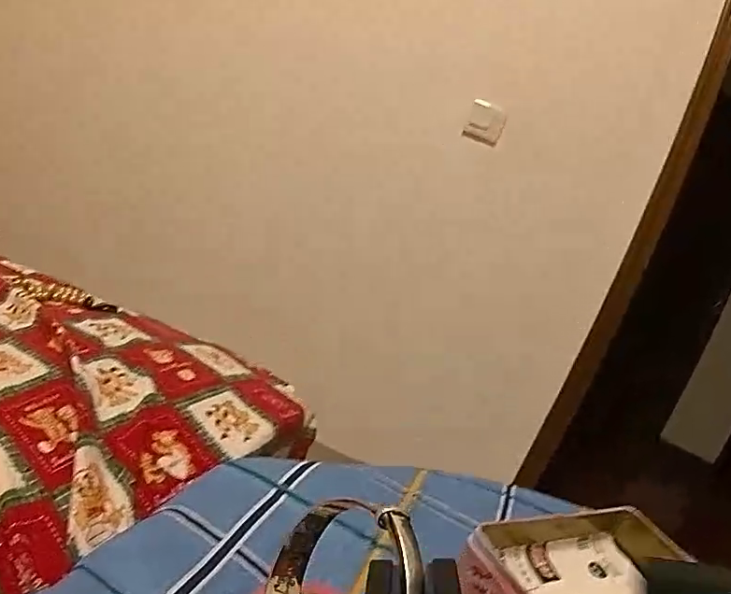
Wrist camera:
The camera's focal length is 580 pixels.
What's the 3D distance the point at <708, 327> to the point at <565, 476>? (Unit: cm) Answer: ~133.2 cm
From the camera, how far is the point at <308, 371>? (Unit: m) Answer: ~1.525 m
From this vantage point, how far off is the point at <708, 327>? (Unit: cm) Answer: ~277.2 cm
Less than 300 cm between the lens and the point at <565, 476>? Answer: yes
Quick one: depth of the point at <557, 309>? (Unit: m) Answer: ~1.387 m
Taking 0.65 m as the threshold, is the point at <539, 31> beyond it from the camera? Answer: yes
